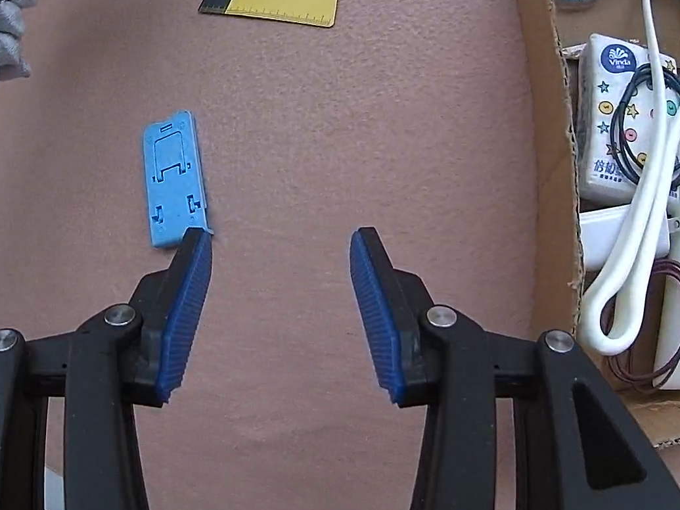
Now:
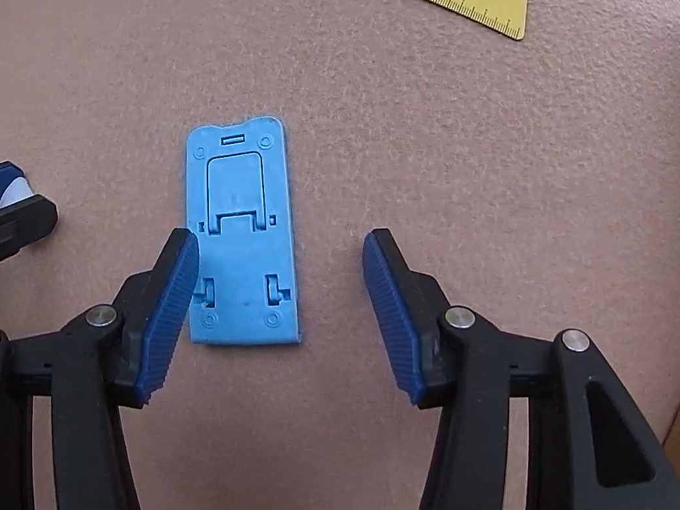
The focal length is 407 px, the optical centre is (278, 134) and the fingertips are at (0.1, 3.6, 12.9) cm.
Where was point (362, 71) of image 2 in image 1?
[234, 73]
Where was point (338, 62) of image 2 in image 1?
[221, 71]
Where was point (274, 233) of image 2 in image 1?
[189, 173]
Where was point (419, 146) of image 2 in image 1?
[267, 108]
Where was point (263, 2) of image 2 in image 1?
[179, 45]
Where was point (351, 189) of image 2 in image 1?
[231, 140]
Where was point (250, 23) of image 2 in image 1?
[173, 60]
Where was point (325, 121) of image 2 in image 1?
[215, 106]
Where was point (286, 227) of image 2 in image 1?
[196, 169]
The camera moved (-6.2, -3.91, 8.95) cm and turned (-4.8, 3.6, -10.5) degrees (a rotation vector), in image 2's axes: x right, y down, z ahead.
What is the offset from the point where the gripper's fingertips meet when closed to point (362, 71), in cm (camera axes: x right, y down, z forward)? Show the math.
Match in image 1: (234, 73)
Lens distortion: small
Without the rotation = (234, 73) rotated by (4.8, -3.6, 10.5) degrees = (222, 28)
Shift in x = 222 − 362 = -140 px
Pixels from centre = 222 − 278 = -56 px
Depth = (focal length × move right − pixels from centre × move ahead) ÷ shift = (407 × (-6.2) − (-56) × 8.95) ÷ (-140) = (-2523.4 − (-501.2)) ÷ (-140) = -2022.2 ÷ (-140) = 14.4 cm
Right of the camera = (x − centre x) × depth ÷ focal length = (362 − 278) × 14.4 ÷ 407 = 3.0 cm
Down from the camera = (y − centre y) × depth ÷ focal length = (71 − 134) × 14.4 ÷ 407 = -2.2 cm
From the fingertips = (right, down, depth) − fingertips = (3.0, -2.2, 14.4) − (0.1, 3.6, 12.9) = (2.9, -5.8, 1.5) cm
If I closed now, would that point be between the fingertips? no
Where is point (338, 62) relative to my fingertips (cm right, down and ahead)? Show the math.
Match in image 1: (221, 71)
Lens distortion: small
Without the rotation = (221, 71) rotated by (4.8, -3.6, 10.5) degrees = (210, 23)
Shift in x = 210 − 338 = -128 px
Pixels from centre = 210 − 278 = -68 px
Depth = (focal length × move right − pixels from centre × move ahead) ÷ shift = (407 × (-6.2) − (-68) × 8.95) ÷ (-128) = (-2523.4 − (-608.6)) ÷ (-128) = -1914.8 ÷ (-128) = 15.0 cm
Right of the camera = (x − centre x) × depth ÷ focal length = (338 − 278) × 15.0 ÷ 407 = 2.2 cm
Down from the camera = (y − centre y) × depth ÷ focal length = (62 − 134) × 15.0 ÷ 407 = -2.7 cm
From the fingertips = (right, down, depth) − fingertips = (2.2, -2.7, 15.0) − (0.1, 3.6, 12.9) = (2.1, -6.3, 2.1) cm
If I closed now, would that point be between the fingertips? no
